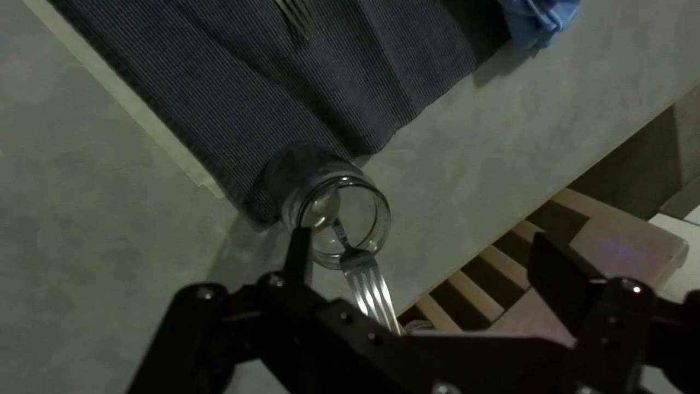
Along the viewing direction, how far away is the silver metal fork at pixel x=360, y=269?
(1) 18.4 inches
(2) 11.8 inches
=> 2
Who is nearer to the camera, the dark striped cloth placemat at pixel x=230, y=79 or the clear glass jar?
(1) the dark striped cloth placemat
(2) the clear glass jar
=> 2
